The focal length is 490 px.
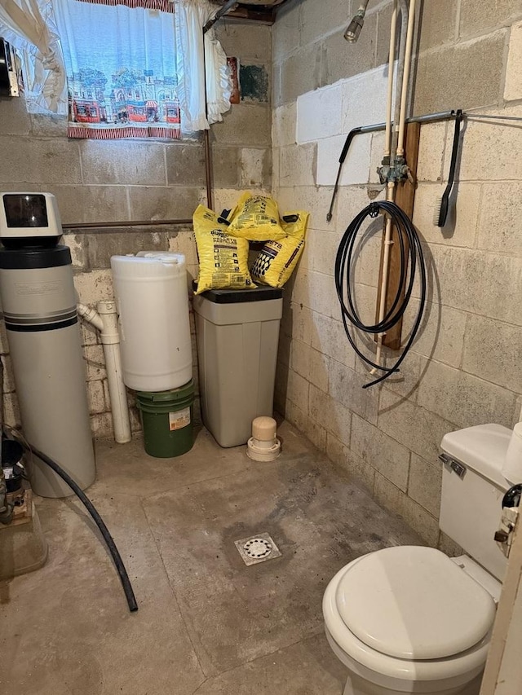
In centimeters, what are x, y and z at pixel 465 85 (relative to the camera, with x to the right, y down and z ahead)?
(68, -88, 163)

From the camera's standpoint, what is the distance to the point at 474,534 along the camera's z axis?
1466 millimetres

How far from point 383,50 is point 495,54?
1.89 ft

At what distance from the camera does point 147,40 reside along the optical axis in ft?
8.14

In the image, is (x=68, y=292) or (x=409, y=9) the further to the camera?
(x=68, y=292)

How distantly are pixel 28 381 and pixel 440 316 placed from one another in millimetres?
1811

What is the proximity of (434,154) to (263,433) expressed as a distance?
5.43 ft

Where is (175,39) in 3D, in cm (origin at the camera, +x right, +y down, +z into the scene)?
(-45, -161, 254)

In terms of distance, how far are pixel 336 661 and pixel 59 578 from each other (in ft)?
3.62

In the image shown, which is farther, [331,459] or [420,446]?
[331,459]

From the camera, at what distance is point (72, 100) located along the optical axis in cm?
243

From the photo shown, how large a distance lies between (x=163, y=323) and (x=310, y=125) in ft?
4.23

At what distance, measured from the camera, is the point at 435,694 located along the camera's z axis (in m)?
1.18

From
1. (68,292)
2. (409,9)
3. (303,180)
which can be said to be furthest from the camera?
(303,180)

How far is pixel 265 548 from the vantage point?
2.08 meters

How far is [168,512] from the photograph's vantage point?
7.61 ft

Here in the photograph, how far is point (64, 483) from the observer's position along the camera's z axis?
2406 millimetres

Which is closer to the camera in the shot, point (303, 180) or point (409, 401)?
point (409, 401)

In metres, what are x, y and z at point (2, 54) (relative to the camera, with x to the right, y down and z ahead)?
(-1.17, -1.32, 2.20)

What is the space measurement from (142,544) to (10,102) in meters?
2.16

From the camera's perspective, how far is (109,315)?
272 cm

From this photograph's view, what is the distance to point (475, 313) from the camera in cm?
171

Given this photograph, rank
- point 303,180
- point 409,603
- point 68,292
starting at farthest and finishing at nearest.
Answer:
point 303,180 → point 68,292 → point 409,603
